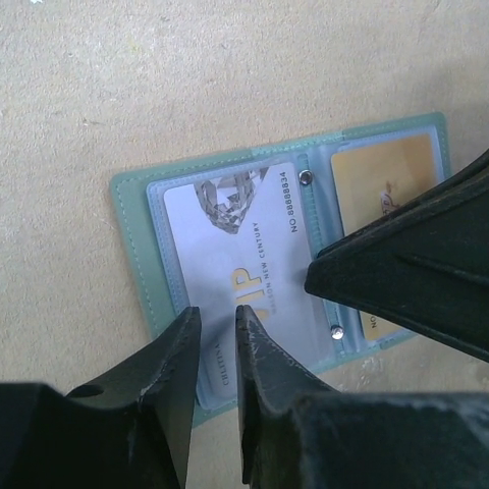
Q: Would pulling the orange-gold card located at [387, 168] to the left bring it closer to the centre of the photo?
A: yes
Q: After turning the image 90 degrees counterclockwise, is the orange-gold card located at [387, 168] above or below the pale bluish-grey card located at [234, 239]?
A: above
